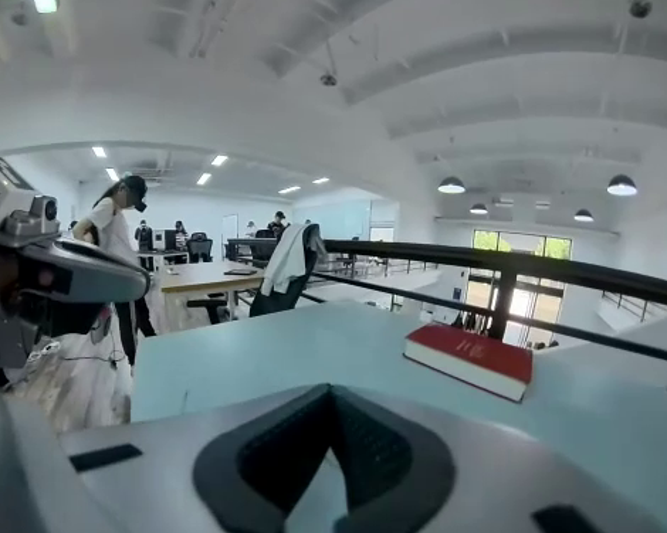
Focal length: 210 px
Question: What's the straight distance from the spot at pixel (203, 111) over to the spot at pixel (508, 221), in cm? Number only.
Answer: 692.8

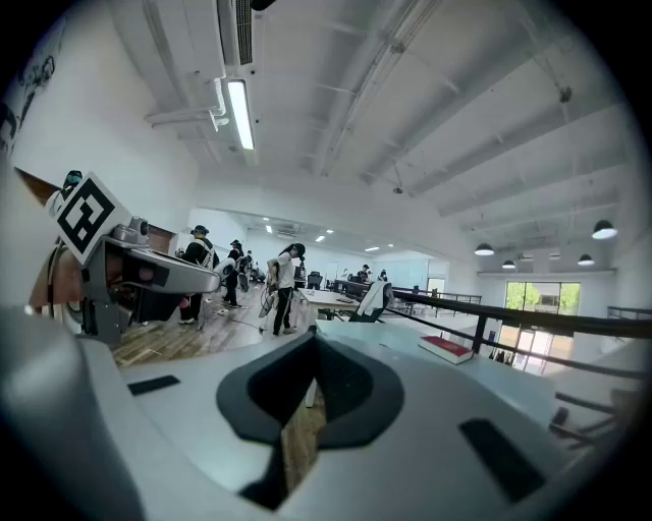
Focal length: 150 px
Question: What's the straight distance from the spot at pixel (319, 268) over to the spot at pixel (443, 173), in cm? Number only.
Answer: 463.0

